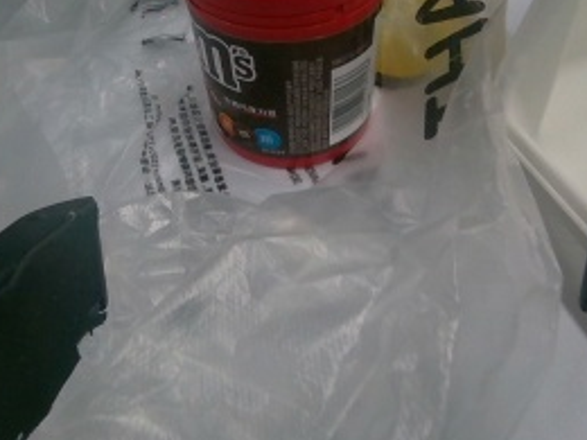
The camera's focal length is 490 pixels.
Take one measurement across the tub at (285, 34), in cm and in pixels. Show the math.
Actual size ≈ 5.5 cm
Opposite edges: (197, 44), (373, 44)
Size in pixels = 373 - 197 = 176 px
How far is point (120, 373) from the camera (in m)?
0.111
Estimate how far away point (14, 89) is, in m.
0.155
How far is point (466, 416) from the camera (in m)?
0.104
